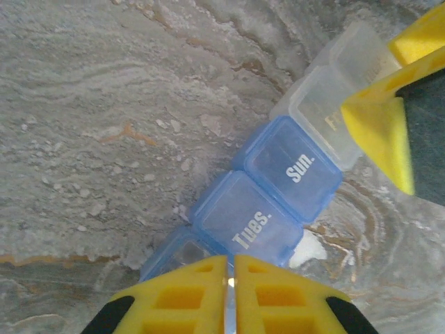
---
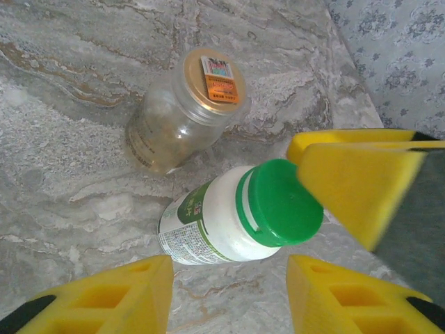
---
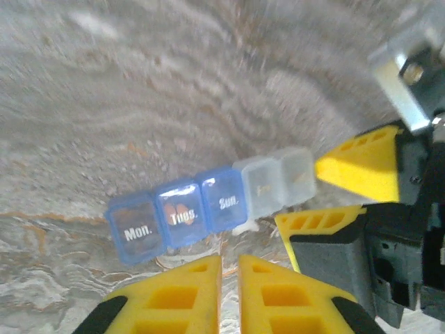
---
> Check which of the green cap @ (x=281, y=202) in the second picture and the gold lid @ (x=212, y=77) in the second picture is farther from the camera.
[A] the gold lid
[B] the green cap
[A] the gold lid
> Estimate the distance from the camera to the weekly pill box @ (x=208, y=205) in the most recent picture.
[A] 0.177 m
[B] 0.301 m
[A] 0.177 m
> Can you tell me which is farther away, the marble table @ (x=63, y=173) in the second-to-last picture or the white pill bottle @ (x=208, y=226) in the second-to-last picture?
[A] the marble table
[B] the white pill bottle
[A] the marble table
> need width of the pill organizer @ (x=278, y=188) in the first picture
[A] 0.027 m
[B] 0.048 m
[A] 0.027 m
